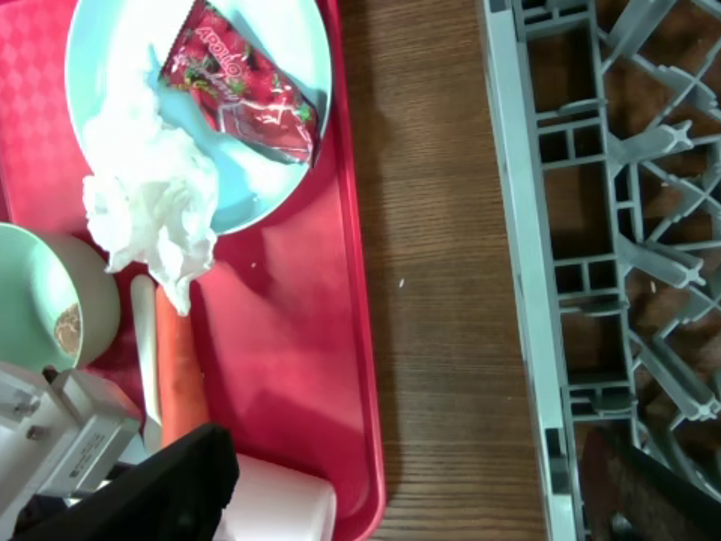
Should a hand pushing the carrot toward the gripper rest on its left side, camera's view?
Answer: yes
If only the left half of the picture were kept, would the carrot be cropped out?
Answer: no
